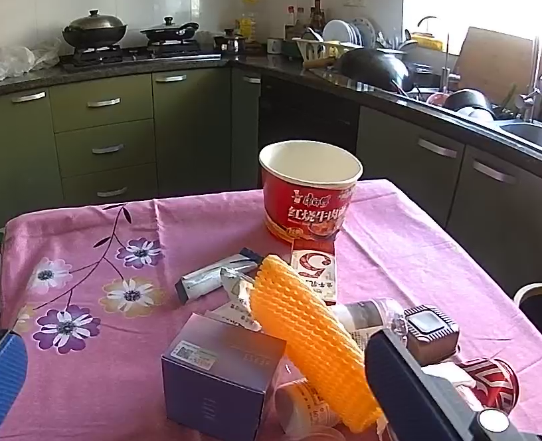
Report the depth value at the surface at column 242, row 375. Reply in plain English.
About 0.26 m.

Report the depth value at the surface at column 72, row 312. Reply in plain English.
About 0.39 m.

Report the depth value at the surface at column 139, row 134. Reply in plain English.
About 1.78 m.

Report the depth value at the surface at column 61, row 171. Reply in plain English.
About 1.64 m.

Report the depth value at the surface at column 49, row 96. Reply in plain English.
About 1.48 m.

